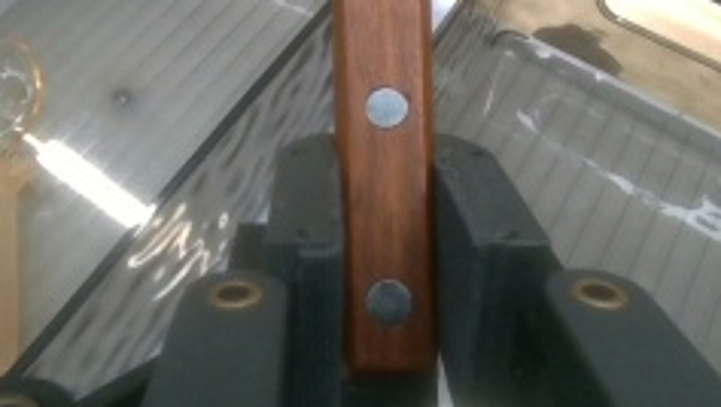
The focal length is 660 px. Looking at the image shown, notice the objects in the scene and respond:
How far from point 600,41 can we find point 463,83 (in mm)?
59

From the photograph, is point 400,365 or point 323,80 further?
point 323,80

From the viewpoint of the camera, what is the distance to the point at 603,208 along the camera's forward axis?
0.848ft

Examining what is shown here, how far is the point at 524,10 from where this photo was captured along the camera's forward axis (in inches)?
11.17

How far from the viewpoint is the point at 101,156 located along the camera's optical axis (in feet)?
0.81

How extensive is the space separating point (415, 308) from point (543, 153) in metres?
0.20

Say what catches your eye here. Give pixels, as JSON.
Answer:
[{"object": "wooden handle", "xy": [381, 65]}]

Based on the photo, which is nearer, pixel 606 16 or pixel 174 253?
pixel 174 253

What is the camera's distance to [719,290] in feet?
0.81

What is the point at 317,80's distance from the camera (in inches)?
8.64

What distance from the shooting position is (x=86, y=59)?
0.27m

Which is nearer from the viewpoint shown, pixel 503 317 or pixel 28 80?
pixel 503 317

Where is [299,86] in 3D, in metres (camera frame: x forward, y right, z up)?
(0.205, -0.019, 0.037)

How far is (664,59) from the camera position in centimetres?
26.3

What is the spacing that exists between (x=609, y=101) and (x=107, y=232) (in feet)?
0.68

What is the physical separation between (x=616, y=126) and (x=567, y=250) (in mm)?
62

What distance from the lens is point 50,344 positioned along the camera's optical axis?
0.15m

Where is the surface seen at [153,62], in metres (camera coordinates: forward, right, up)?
(0.268, -0.086, 0.059)
